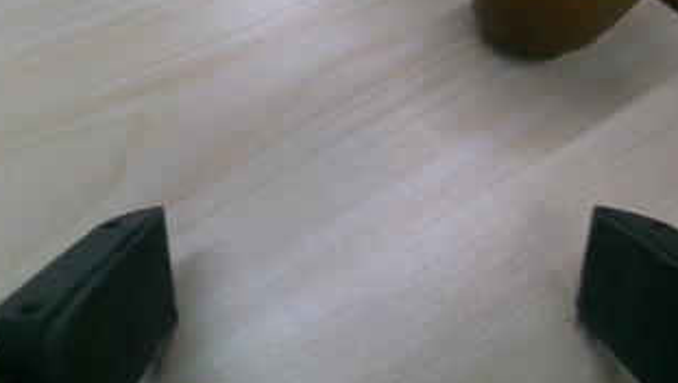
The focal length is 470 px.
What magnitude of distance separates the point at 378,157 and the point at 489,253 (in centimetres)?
3.6

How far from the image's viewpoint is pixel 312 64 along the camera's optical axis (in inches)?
5.32

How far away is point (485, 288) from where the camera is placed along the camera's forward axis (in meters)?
0.107

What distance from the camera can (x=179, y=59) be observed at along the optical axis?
0.134 meters

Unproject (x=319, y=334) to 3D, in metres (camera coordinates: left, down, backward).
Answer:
(0.004, 0.031, -0.100)

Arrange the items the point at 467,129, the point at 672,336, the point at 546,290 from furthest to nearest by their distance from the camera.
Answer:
the point at 467,129 → the point at 546,290 → the point at 672,336

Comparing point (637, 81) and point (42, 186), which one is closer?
point (42, 186)

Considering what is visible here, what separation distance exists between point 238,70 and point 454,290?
83 millimetres

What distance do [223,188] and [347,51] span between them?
0.055 m

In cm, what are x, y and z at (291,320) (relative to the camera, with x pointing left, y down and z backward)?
(1.0, 2.8, -10.2)

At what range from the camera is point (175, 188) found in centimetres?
11.5

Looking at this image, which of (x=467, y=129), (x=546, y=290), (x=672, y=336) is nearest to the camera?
(x=672, y=336)

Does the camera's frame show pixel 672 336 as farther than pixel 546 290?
No

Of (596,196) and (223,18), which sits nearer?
(596,196)

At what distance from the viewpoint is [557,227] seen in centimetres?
11.3

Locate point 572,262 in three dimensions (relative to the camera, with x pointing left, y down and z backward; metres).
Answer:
(-0.054, 0.016, -0.110)

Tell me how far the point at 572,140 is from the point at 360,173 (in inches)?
2.21

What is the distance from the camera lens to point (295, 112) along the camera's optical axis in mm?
127

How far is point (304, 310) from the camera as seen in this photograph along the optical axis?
103 millimetres

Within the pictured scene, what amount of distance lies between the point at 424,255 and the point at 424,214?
1.1 centimetres

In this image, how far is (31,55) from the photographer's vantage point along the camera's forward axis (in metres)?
0.131

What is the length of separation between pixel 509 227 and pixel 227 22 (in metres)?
0.099

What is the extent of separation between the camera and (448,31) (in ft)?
0.467
